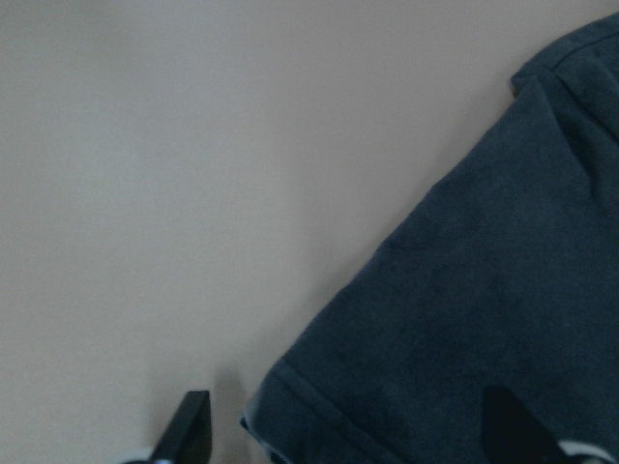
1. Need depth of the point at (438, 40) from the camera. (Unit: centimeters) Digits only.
24.4
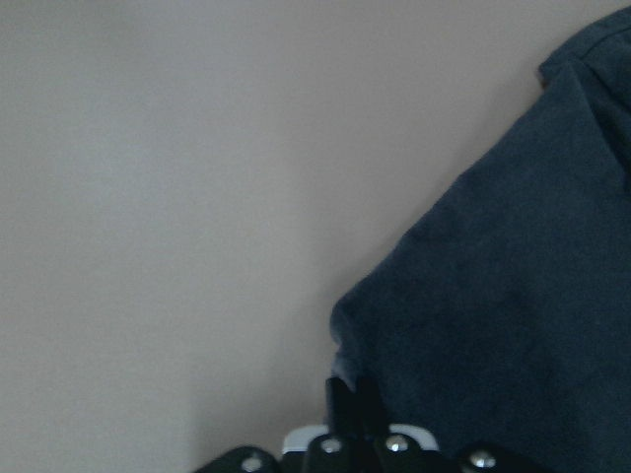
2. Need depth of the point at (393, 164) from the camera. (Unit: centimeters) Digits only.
21.1
